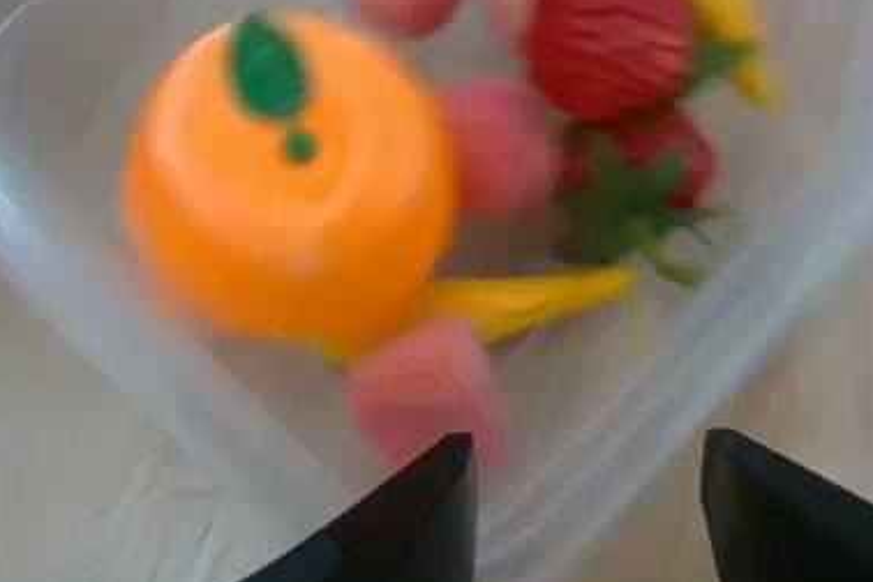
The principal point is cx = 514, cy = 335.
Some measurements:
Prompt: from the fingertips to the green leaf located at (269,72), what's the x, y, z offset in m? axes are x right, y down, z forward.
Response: -0.049, -0.061, 0.008

